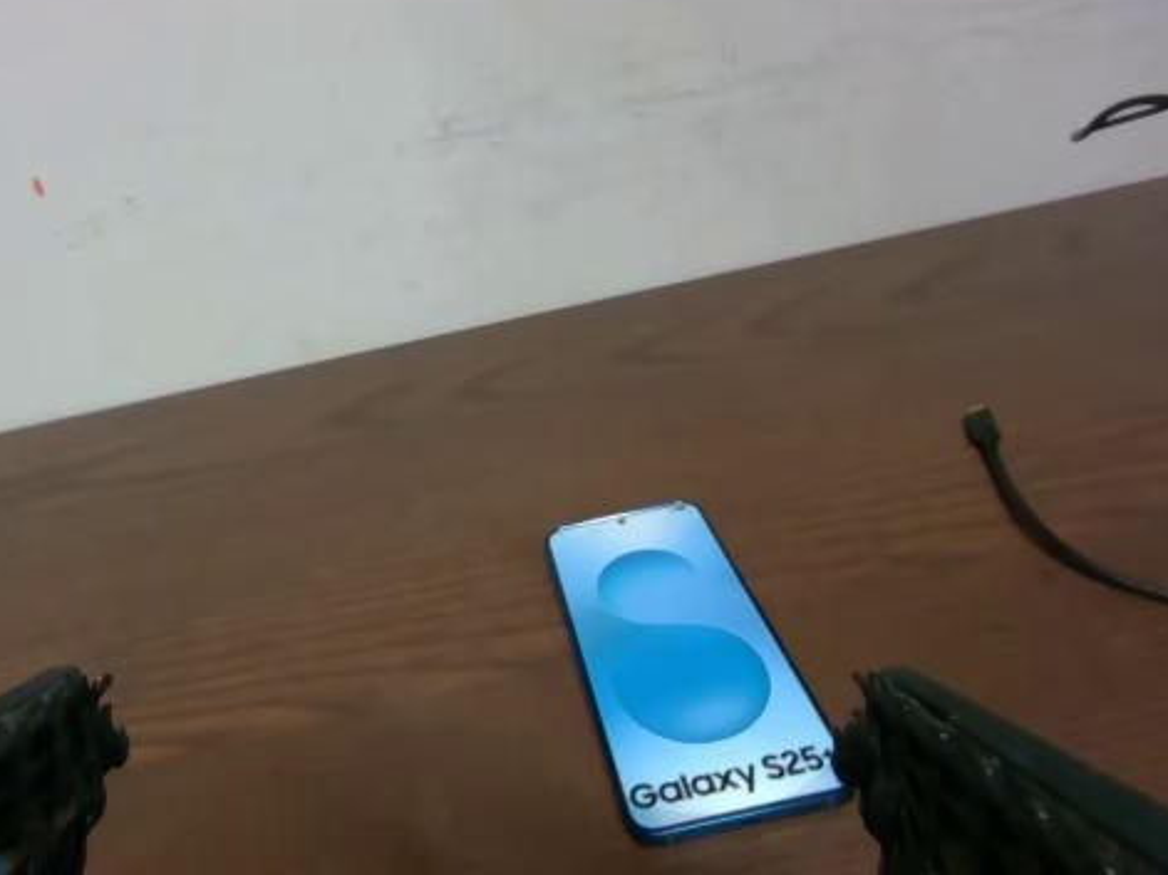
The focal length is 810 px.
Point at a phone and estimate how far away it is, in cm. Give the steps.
Position in the image: (707, 715)
Opposite edges: (590, 697), (780, 642)
Size in the image = √((780 − 590)² + (697 − 642)²) = 198 px
Actual size ≈ 7.4 cm
Depth = focal length × actual size / size in the image = 810 × 7.4 / 198 = 30.3 cm
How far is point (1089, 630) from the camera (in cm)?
28.9
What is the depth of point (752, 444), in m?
0.424
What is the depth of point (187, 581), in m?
0.406
